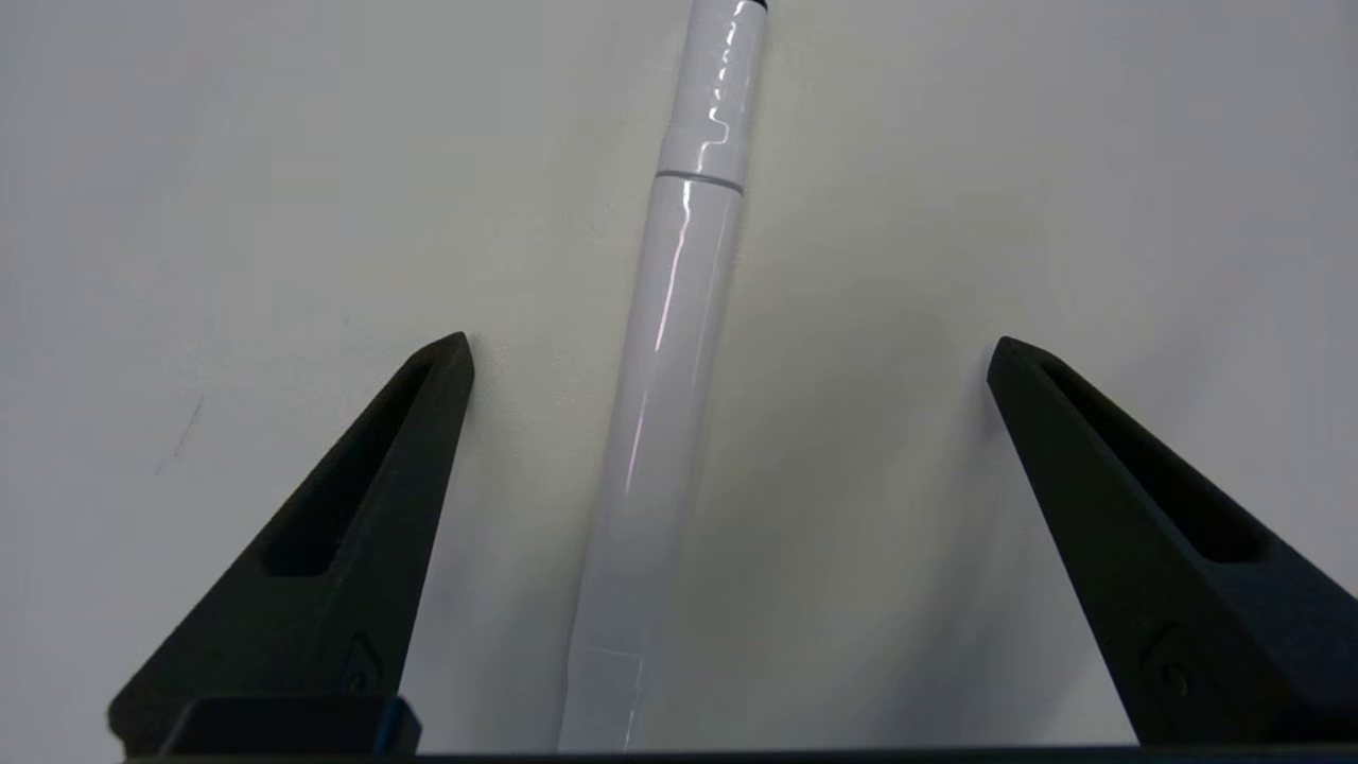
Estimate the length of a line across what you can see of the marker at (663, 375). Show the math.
Real size ≈ 1.7 cm
Edge pixels: (621, 368), (708, 384)
Size in the image = √((708 - 621)² + (384 - 368)²) = 88 px
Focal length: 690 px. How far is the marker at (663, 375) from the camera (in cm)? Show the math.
Distance from the camera = focal length · real size / size in the image = 690 · 1.7 / 88 = 13.3 cm
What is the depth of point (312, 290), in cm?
13.0
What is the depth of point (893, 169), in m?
0.133
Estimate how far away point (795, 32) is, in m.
0.132
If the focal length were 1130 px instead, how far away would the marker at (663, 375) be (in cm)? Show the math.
Distance from the camera = focal length · real size / size in the image = 1130 · 1.7 / 88 = 21.8 cm
